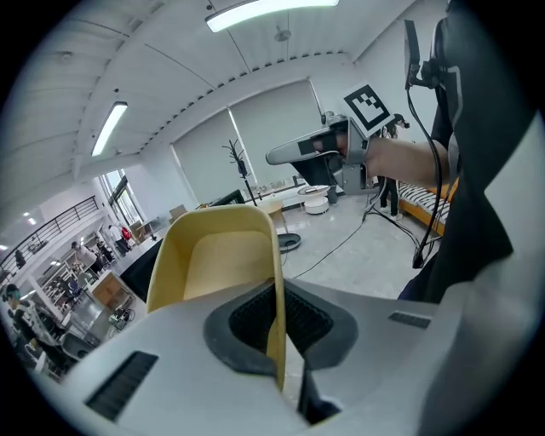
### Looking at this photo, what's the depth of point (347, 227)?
I'd estimate 1646 mm.

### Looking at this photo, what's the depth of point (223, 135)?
I'd estimate 2335 mm.

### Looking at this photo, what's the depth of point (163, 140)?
I'd estimate 2165 mm.

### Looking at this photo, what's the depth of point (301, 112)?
I'd estimate 2072 mm.

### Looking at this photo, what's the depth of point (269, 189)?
I'd estimate 2910 mm.

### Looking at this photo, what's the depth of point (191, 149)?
I'd estimate 2457 mm.

